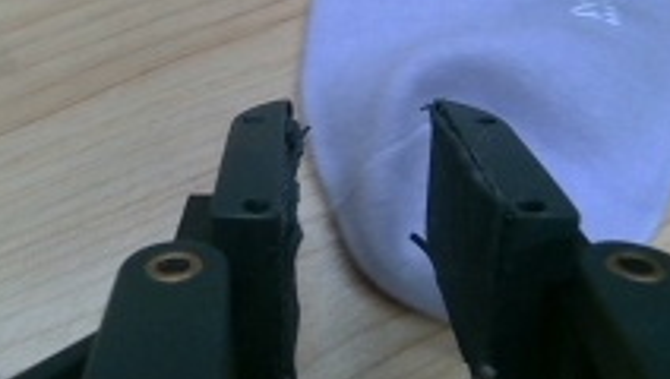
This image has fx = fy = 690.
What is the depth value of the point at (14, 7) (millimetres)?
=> Roughly 144 mm from the viewpoint.
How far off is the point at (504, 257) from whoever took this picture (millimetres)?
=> It's roughly 74 mm from the lens.
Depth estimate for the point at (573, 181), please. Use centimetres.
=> Somewhere near 12.1 cm.
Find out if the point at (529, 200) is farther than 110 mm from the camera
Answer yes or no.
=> No
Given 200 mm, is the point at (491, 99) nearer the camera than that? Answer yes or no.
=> Yes
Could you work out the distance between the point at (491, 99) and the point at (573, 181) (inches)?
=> Around 0.8 in.
